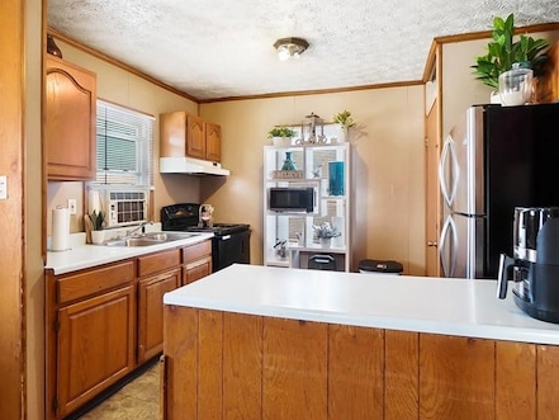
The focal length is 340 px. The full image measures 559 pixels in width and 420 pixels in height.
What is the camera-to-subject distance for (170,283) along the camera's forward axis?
279 centimetres

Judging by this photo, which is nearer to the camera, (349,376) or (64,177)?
(349,376)

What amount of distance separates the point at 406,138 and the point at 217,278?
305 centimetres

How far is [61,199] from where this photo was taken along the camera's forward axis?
8.59ft

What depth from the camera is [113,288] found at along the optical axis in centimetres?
224

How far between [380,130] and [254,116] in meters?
1.58

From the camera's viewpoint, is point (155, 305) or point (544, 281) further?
point (155, 305)

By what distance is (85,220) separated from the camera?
281cm

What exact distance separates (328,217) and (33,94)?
2.97m

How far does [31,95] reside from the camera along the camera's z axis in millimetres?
1759

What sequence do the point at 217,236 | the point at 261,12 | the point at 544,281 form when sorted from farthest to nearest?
the point at 217,236
the point at 261,12
the point at 544,281

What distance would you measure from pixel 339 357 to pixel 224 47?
8.21ft

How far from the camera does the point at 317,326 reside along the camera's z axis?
3.69 ft

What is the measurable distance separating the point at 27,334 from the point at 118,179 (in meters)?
1.70

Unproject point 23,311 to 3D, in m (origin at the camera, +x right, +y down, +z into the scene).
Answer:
(-1.27, 0.50, 1.78)

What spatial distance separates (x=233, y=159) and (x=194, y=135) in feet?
2.39

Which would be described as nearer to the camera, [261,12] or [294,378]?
[294,378]

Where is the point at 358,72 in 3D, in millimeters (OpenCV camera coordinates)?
(811, -1408, 3412)

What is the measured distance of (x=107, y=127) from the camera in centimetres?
308

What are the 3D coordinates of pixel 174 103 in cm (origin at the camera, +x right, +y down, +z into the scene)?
(-122, -125, 396)

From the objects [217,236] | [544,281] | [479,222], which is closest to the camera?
[544,281]

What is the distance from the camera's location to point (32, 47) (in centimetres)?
175

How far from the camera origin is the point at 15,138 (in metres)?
1.74
